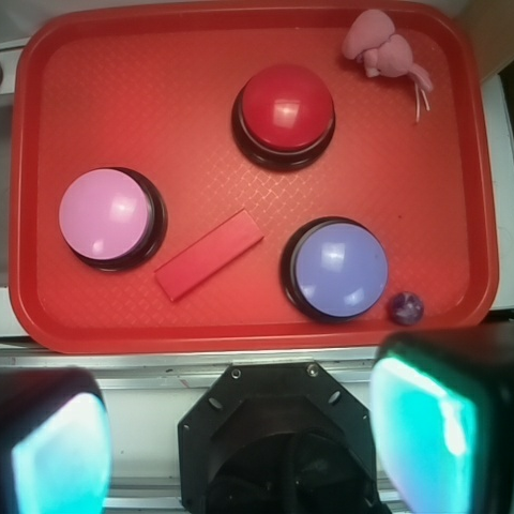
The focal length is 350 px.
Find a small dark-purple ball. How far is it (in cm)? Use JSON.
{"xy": [407, 310], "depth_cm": 27.8}
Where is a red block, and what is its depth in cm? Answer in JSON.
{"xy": [209, 254], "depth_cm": 29.1}
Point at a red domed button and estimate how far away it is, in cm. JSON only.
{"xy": [284, 102], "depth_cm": 27.2}
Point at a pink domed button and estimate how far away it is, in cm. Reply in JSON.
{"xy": [108, 214], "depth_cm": 26.9}
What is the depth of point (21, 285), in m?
0.29
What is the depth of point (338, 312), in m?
0.27
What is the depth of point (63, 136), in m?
0.31
